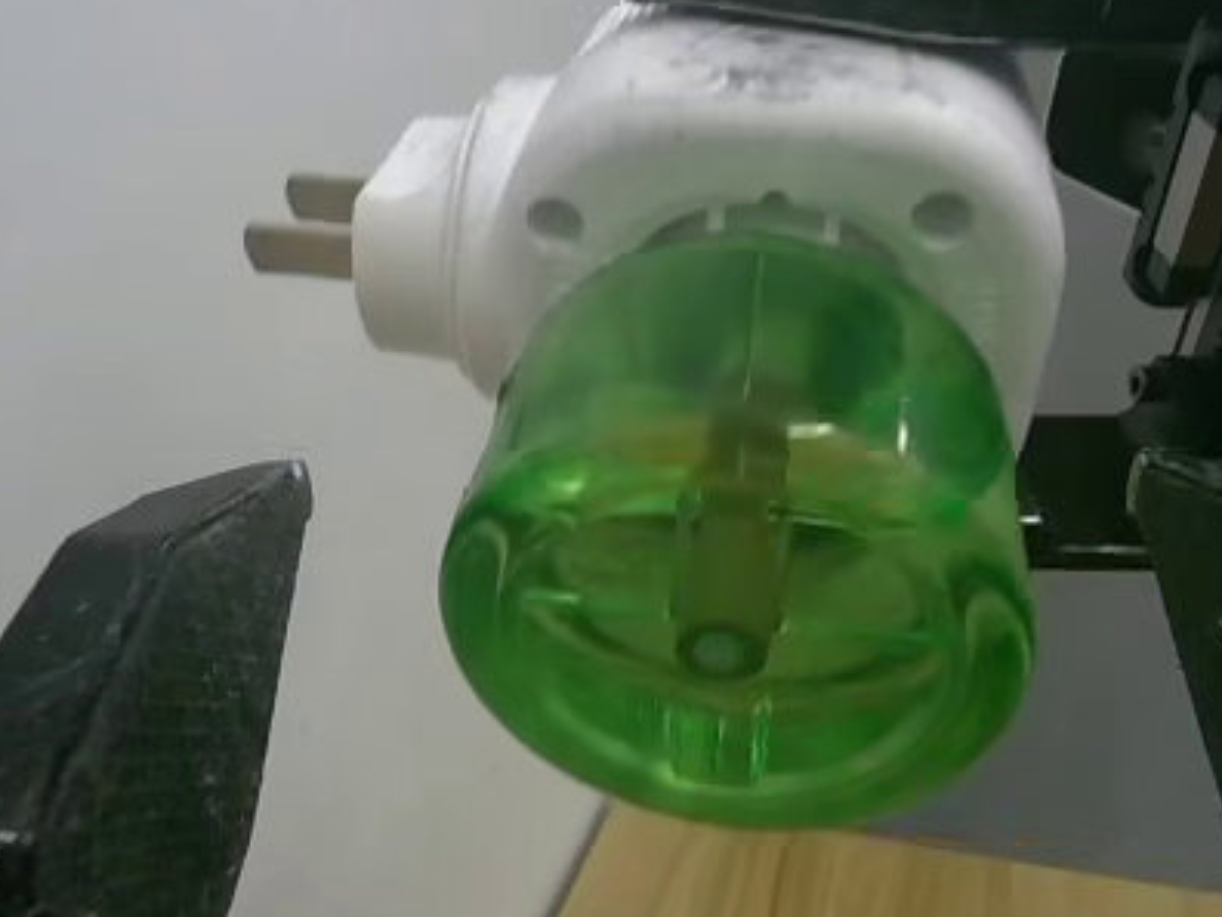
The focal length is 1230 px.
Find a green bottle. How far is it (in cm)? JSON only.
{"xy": [732, 563], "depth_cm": 8.9}
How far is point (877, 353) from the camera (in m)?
0.094
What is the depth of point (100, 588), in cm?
7.4
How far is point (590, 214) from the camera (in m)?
0.103
